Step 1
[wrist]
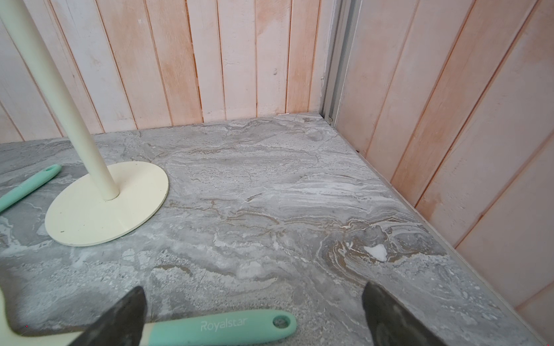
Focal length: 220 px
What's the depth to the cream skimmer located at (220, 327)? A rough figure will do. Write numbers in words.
one hundred sixty-six millimetres

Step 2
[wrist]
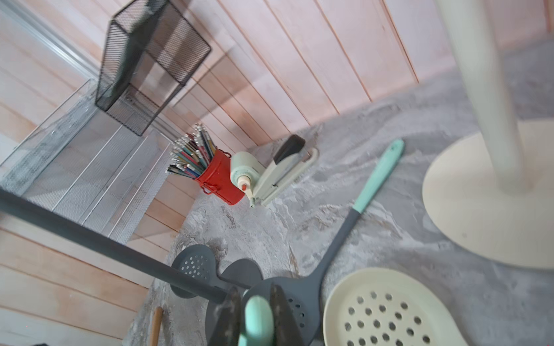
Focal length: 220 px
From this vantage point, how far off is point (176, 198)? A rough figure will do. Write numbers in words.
seven hundred ninety-five millimetres

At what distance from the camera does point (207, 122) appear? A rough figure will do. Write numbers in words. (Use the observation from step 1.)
four hundred sixty-eight millimetres

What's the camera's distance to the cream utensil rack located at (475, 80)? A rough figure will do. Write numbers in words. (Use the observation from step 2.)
one hundred fifty-four millimetres

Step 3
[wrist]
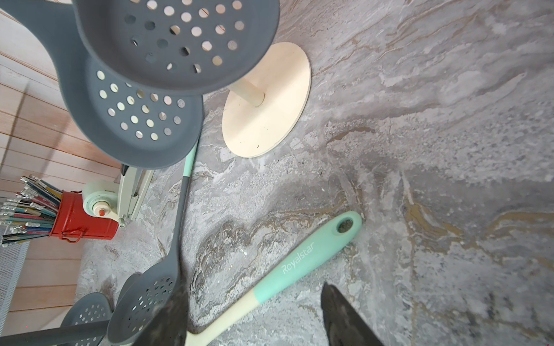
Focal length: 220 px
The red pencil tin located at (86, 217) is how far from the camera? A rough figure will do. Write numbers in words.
four hundred fifty-two millimetres

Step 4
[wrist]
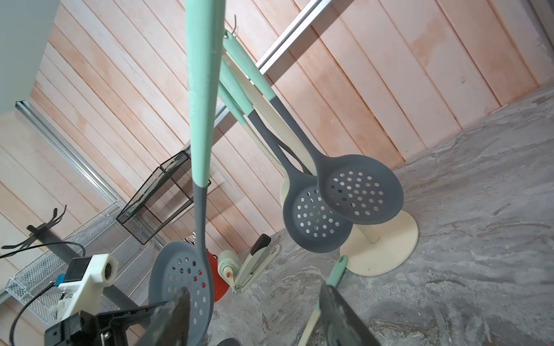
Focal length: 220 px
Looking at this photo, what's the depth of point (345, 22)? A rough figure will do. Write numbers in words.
four hundred eighty-three millimetres

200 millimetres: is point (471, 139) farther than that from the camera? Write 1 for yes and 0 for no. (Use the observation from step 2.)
1

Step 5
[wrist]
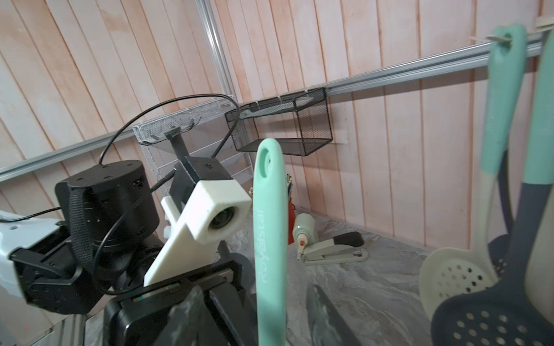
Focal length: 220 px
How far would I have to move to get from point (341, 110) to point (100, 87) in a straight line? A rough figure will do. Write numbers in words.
seven hundred nineteen millimetres

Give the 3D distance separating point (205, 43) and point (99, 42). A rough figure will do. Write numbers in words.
three hundred forty-five millimetres

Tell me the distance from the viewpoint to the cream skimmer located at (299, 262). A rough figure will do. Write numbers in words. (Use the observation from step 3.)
one hundred seventy-seven millimetres

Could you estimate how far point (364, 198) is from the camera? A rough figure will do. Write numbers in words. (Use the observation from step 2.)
three hundred ten millimetres

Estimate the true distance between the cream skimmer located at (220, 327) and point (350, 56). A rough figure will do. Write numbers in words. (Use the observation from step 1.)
four hundred sixty millimetres

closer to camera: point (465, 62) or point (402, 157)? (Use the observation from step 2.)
point (465, 62)

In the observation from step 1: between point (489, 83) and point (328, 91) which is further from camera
point (328, 91)

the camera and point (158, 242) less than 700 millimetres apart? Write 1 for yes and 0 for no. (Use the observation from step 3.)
1

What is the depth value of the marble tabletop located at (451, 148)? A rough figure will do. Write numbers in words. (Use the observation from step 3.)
one hundred forty-eight millimetres

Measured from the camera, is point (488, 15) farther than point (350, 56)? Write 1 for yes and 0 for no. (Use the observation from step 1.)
0

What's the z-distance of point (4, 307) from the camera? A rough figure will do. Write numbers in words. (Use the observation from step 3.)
four hundred eighty-two millimetres

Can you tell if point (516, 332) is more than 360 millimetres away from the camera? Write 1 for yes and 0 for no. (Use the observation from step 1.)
0

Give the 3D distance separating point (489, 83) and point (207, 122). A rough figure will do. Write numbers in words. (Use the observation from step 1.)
four hundred twenty-nine millimetres

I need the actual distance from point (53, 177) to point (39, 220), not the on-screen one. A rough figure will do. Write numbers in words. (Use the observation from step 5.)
five hundred forty-one millimetres

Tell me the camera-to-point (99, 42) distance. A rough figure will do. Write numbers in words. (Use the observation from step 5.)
six hundred twenty-five millimetres

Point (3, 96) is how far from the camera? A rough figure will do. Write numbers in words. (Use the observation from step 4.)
six hundred ninety-six millimetres

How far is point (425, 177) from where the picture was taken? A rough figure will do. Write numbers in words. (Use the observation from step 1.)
three hundred twenty-nine millimetres

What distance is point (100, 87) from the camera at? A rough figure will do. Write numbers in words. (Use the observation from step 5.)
six hundred thirty-seven millimetres

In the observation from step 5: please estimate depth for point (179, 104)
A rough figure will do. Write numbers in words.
seven hundred eighty-six millimetres

